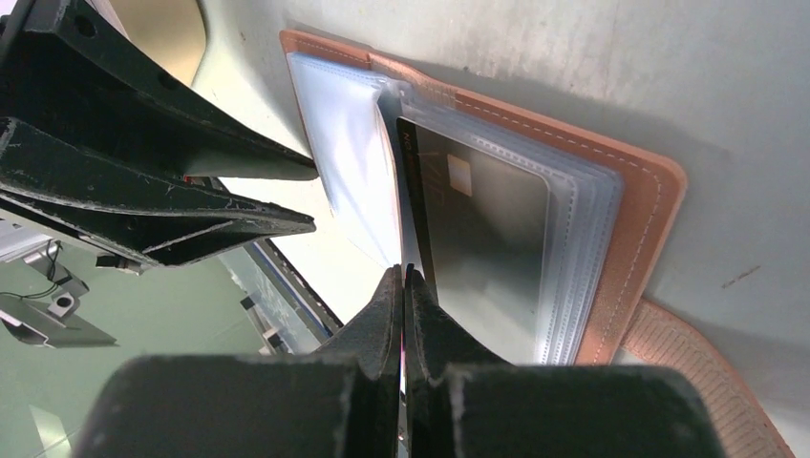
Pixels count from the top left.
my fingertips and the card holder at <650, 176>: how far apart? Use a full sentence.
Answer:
Measured from the fingertips, the card holder at <650, 176> is 8.7 cm away.
